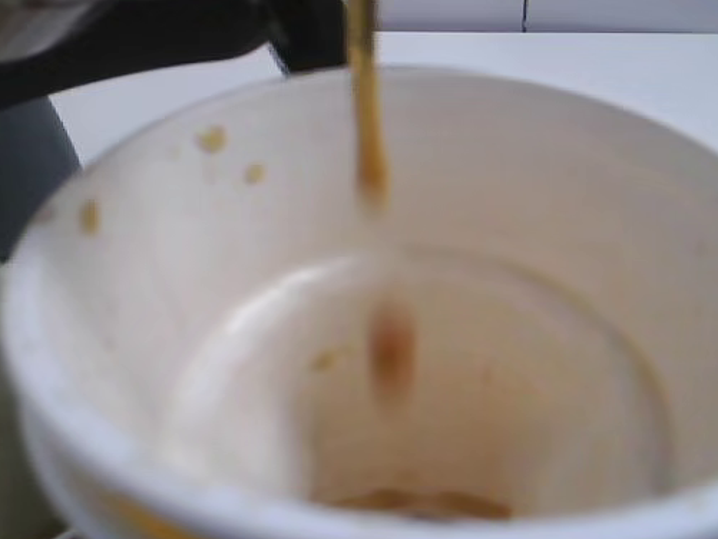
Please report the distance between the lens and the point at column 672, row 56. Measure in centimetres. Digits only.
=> 56.0
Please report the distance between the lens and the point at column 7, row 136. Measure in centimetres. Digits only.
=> 35.6
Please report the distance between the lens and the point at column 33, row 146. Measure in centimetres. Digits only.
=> 37.4
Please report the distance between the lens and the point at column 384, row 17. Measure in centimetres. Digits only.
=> 62.9
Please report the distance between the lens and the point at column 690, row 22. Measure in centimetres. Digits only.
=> 59.0
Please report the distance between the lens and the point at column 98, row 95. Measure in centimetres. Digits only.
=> 54.6
